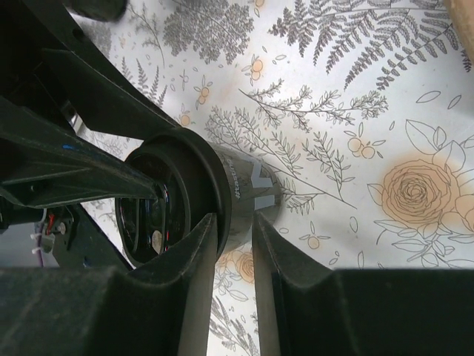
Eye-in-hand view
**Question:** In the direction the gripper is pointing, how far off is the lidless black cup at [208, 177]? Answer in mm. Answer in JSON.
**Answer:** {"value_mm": 17}

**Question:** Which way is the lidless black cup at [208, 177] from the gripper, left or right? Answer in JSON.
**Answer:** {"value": "left"}

